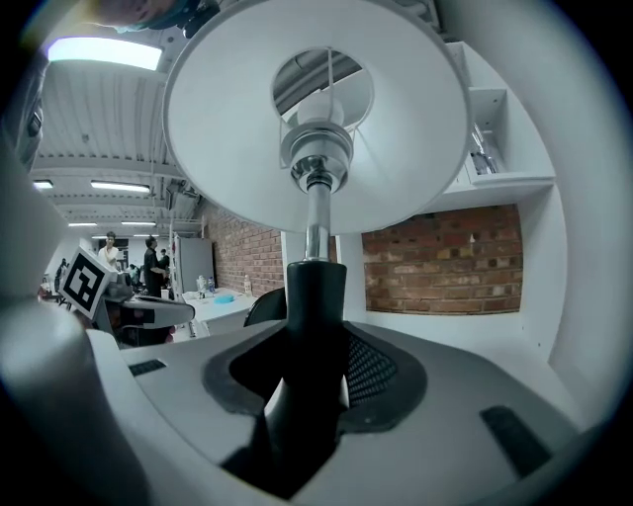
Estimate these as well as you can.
Query: Depth reading at the spot at pixel (x=273, y=282)?
A) 2.782 meters B) 1.191 meters C) 1.820 meters
Result: B
Query: From where the camera is, is the spot at pixel (x=273, y=294) the more distant one compared to the spot at pixel (x=356, y=351)?
A) No B) Yes
Result: B
Query: What's the camera depth reading for the spot at pixel (x=436, y=300)?
A) 0.280 meters B) 0.536 meters
Result: B
Query: I need to know: is the spot at pixel (x=221, y=268) nearer the camera than the spot at pixel (x=436, y=267) is?
A) Yes B) No
Result: B
Query: Tell me the distance from the viewpoint to the spot at pixel (x=210, y=300).
A) 5.573 meters B) 1.207 meters C) 2.593 meters
Result: B
